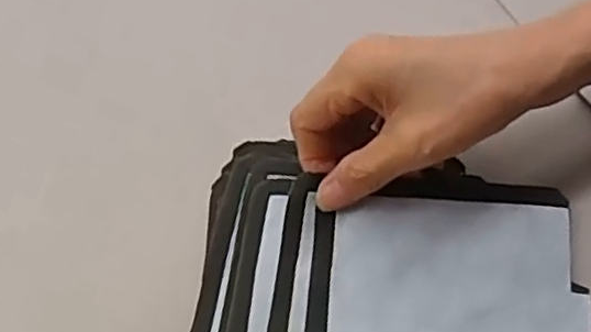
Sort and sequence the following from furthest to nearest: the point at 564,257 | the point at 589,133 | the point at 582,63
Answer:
the point at 589,133 → the point at 564,257 → the point at 582,63

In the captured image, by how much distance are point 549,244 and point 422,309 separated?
0.232 ft

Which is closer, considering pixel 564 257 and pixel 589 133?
pixel 564 257

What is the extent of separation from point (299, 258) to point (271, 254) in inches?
0.56

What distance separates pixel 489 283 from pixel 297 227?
99 millimetres

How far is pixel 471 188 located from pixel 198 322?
153 millimetres

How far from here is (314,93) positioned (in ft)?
1.090

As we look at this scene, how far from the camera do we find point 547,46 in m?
0.301

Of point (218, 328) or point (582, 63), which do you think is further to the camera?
point (218, 328)

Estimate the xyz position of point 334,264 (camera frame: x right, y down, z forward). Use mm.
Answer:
(19, 48, 348)

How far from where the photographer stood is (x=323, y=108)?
0.331 meters

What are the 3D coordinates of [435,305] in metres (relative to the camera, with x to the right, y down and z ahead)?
(0.067, 0.067, 0.337)

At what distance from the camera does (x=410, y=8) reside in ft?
1.475

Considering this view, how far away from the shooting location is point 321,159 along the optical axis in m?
0.352

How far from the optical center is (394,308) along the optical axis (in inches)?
13.31

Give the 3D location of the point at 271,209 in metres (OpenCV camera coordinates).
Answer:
(-0.012, 0.022, 0.365)

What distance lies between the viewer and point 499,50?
306mm

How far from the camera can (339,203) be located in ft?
1.145

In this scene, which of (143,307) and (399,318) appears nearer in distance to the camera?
(399,318)

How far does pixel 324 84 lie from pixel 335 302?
0.104m

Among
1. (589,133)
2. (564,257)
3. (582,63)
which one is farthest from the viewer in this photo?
(589,133)

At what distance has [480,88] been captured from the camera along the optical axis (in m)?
0.301

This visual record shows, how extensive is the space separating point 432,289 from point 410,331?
0.023 m
